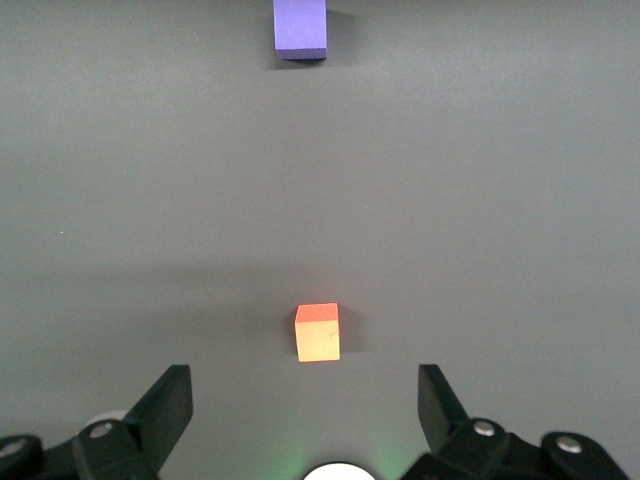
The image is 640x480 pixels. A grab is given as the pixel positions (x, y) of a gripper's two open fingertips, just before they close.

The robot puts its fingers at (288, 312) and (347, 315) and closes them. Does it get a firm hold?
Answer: Yes

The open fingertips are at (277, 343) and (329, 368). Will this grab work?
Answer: No

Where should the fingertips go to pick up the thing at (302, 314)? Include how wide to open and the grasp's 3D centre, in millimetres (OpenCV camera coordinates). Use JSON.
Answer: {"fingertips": [[292, 332], [344, 329]], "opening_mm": 80, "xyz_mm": [-6, 136, 587]}

